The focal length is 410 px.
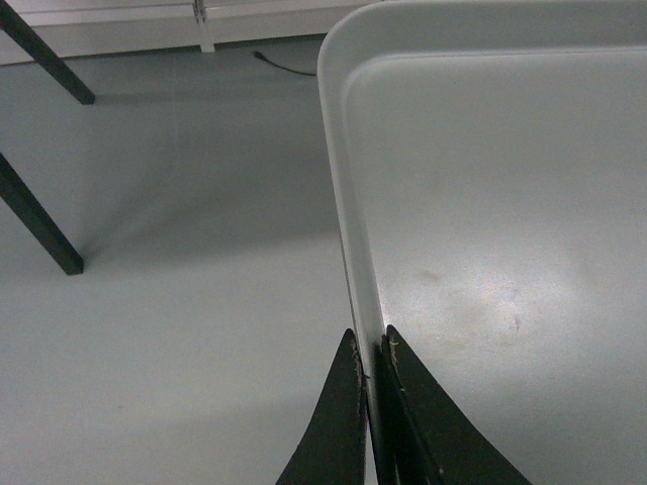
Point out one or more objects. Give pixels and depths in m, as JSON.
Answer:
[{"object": "tray", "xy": [505, 202], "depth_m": 0.122}]

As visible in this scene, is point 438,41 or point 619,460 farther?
point 438,41

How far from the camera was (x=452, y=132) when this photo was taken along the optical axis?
13.5cm

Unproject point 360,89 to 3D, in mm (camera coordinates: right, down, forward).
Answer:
(11, -55, 141)

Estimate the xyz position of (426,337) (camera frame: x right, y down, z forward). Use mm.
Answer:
(25, 23, 104)

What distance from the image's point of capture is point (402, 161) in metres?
0.130

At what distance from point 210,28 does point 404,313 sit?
135.9 centimetres

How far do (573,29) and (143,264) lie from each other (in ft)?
3.289

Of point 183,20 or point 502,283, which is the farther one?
point 183,20

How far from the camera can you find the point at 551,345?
0.334 ft

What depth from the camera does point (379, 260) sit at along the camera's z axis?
0.375 ft

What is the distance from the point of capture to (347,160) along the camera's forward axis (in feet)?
0.423

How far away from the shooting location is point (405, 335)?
4.12 inches

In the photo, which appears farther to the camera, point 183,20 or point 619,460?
point 183,20

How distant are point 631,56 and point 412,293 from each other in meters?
0.133

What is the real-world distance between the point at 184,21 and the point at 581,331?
54.11 inches

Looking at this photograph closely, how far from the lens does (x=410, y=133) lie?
135mm

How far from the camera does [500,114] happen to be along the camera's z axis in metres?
0.139
